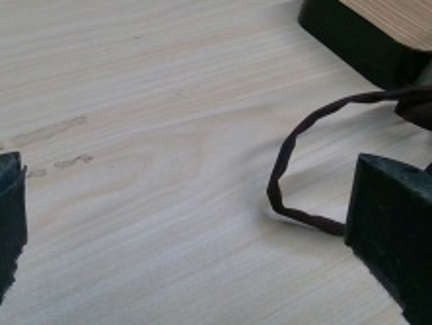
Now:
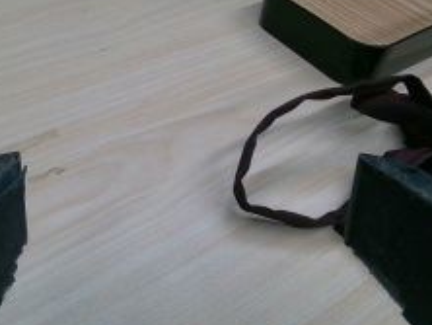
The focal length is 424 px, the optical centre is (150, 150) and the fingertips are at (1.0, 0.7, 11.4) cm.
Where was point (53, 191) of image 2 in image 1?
[80, 179]
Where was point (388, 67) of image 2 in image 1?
out of view
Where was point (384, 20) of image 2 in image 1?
[431, 25]
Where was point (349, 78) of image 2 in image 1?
[391, 83]
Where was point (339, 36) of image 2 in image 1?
[385, 38]
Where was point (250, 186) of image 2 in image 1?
[285, 188]
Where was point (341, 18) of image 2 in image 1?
[385, 20]
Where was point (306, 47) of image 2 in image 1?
[347, 48]
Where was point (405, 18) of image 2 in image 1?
out of view
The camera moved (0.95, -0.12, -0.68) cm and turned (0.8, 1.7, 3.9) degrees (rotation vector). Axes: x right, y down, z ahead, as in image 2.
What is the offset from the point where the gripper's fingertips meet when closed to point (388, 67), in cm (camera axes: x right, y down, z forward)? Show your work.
In image 1: out of view, so can't triangulate
Estimated depth ≈ 25.3 cm
Right of the camera = (x - centre x) × depth / focal length = (388 - 150) × 25.3 / 424 = 14.2 cm
Down from the camera = (y - centre y) × depth / focal length = (67 - 150) × 25.3 / 424 = -5.0 cm
Offset = (right, down, depth) - fingertips = (14.2, -5.0, 25.3) - (1.0, 0.7, 11.4) = (13.2, -5.7, 13.9) cm
Between the fingers? no
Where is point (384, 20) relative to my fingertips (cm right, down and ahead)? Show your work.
In image 1: (431, 25)
Lens distortion: small, but there's too little parallax to triangulate reliably
Estimated depth ≈ 29.4 cm
Right of the camera ≈ 16.4 cm
Down from the camera ≈ -9.1 cm
Offset = (right, down, depth) - fingertips = (16.4, -9.1, 29.4) - (1.0, 0.7, 11.4) = (15.4, -9.8, 18.0) cm
Between the fingers? no
